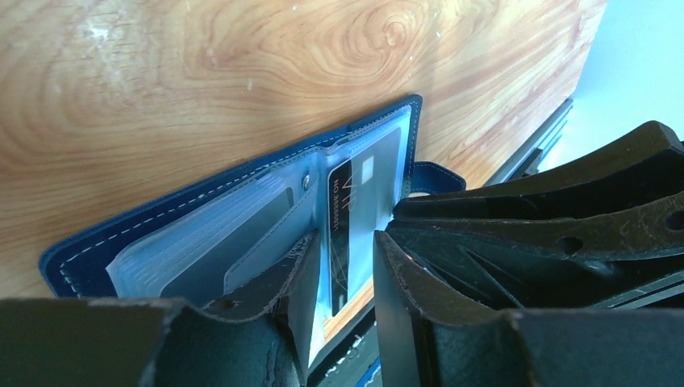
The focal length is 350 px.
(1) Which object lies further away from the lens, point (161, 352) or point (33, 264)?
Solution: point (33, 264)
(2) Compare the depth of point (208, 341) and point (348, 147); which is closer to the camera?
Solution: point (208, 341)
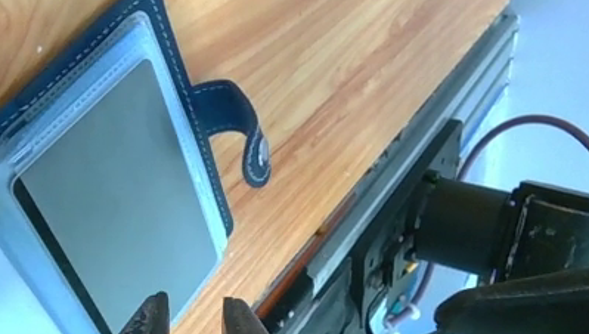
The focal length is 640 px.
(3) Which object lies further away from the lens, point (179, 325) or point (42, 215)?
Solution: point (179, 325)
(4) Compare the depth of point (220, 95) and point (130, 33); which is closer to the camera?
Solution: point (130, 33)
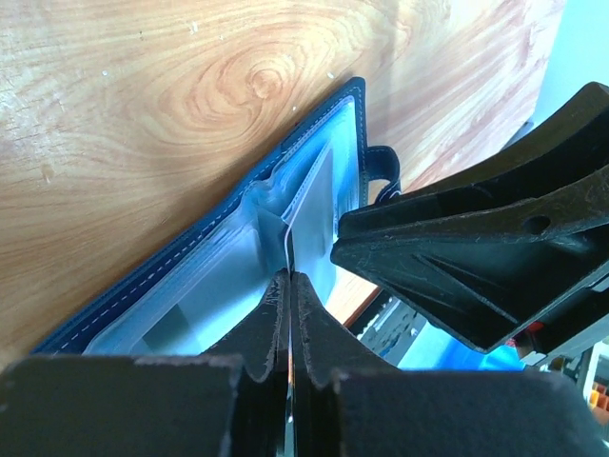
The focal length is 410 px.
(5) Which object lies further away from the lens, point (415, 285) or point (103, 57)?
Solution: point (415, 285)
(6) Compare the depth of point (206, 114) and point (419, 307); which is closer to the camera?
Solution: point (206, 114)
